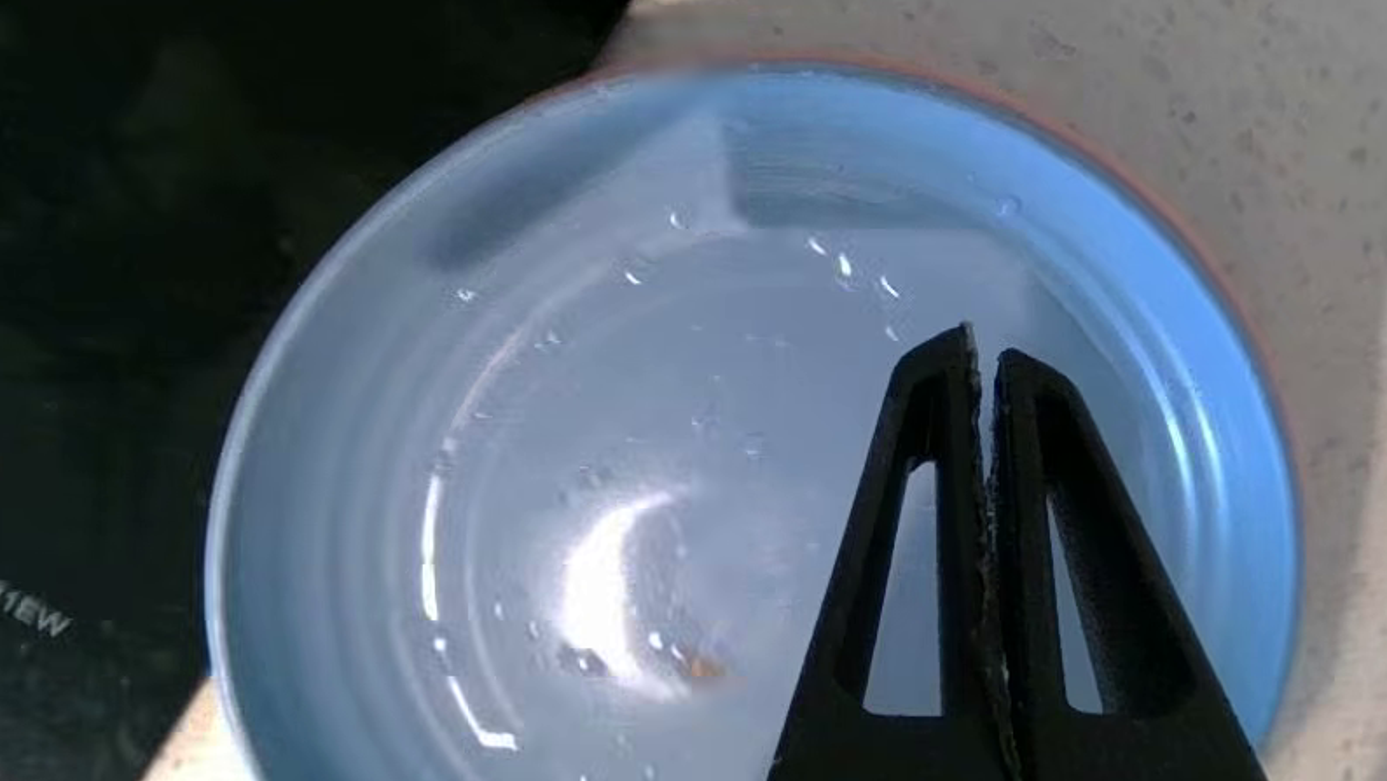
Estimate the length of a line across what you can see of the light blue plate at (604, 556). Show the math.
Actual span ~ 19.0 cm
Opposite edges: (240, 729), (1202, 274)
Span in pixels = sqrt((1202 - 240)**2 + (729 - 274)**2) = 1064 px
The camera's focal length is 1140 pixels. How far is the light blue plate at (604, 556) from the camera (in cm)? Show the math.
Depth = focal length * actual span / span in pixels = 1140 * 19.0 / 1064 = 20.4 cm
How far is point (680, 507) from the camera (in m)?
0.229
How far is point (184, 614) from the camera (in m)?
0.233
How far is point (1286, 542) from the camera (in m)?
0.217
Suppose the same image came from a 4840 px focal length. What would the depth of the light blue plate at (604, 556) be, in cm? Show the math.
Depth = focal length * actual span / span in pixels = 4840 * 19.0 / 1064 = 86.4 cm
